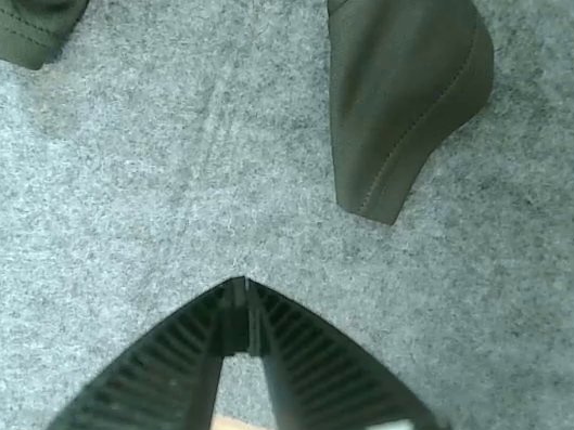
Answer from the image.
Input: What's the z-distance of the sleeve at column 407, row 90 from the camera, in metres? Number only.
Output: 0.197
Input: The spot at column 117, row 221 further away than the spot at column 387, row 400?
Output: Yes
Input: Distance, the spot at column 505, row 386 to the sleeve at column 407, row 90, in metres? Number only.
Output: 0.163
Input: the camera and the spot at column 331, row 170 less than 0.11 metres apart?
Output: No
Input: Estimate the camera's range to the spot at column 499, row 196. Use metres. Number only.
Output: 0.231
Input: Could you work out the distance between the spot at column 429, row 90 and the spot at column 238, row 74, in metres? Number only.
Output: 0.081
